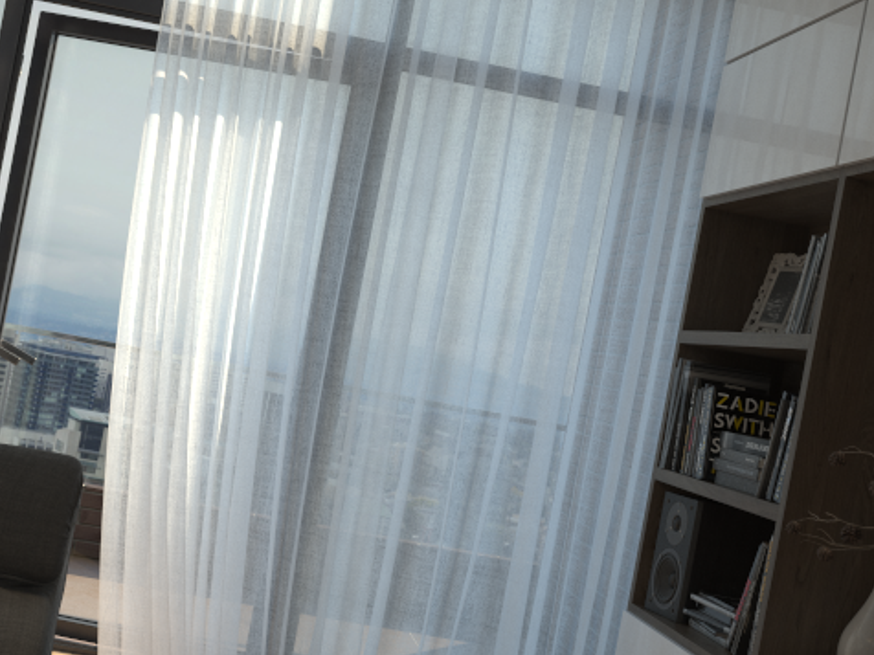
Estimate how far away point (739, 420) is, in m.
4.250
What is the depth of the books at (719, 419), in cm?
446.4
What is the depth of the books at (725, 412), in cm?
455.4
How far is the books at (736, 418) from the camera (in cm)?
435.6
